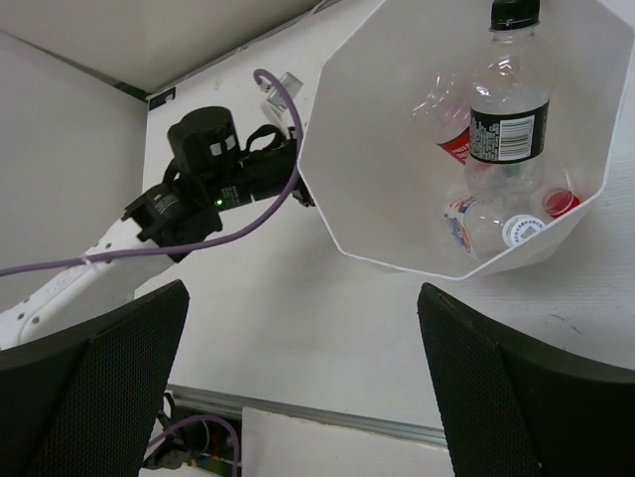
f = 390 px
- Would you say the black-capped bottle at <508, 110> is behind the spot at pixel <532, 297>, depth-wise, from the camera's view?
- Nope
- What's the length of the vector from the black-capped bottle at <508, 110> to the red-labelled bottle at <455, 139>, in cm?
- Straight line: 8.2 centimetres.
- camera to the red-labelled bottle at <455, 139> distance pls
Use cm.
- It's about 36.5 centimetres away.
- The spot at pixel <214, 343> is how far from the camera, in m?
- About 0.753 metres from the camera.
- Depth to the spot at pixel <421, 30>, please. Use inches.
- Close to 12.1 inches.
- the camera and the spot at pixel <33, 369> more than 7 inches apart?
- Nope
